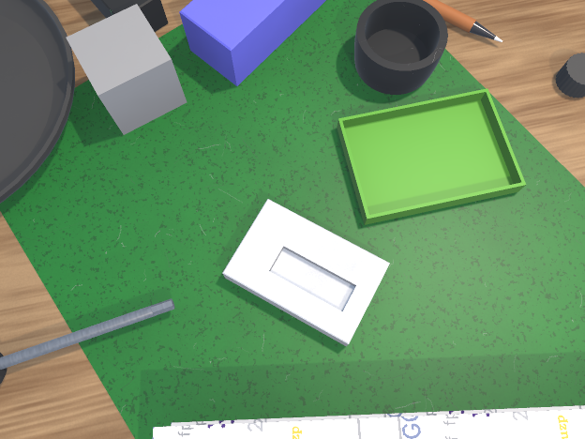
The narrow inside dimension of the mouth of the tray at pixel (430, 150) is 5.4 centimeters.
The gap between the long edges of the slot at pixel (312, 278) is 1.4 centimeters.
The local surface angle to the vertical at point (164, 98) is 0 deg.
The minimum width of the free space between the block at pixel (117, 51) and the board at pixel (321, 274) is 7.8 centimeters.
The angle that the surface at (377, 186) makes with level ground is 0 deg.
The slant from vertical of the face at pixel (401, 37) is 90 deg.
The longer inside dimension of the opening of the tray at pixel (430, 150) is 8.0 centimeters.
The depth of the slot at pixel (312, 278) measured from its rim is 0.4 centimeters.
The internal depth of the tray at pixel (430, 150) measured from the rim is 0.8 centimeters.
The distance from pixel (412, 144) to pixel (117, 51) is 15.9 centimeters.
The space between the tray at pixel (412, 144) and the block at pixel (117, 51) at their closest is 8.5 centimeters.
